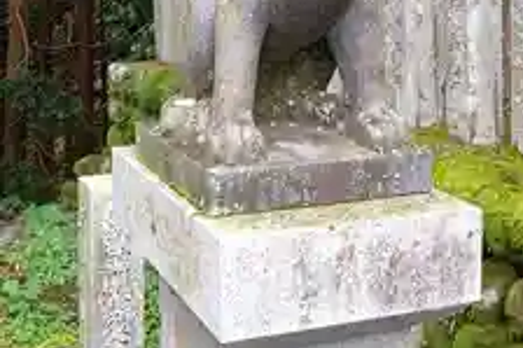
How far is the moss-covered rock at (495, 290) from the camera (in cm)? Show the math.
Endpoints: (501, 259), (481, 323)
Physical size: about 18.5 cm
Size in pixels = sqrt((501 - 481)^2 + (323 - 259)^2) = 67 px
Focal length: about 940 px
Distance = focal length * physical size / size in pixels = 940 * 18.5 / 67 = 259.6 cm
